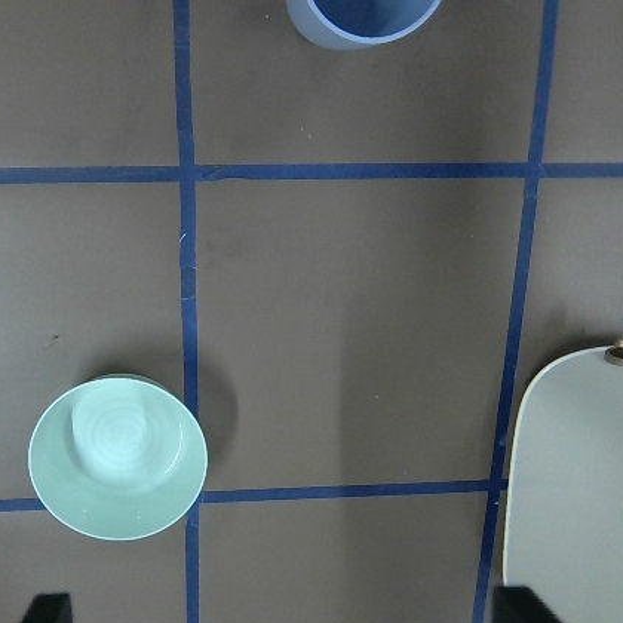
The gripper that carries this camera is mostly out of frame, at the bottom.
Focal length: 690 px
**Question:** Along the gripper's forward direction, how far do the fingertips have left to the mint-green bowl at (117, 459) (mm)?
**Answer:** 349

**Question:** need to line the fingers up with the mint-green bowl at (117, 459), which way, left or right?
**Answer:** left

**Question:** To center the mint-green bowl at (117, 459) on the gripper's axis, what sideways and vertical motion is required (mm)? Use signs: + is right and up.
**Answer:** -94, -58

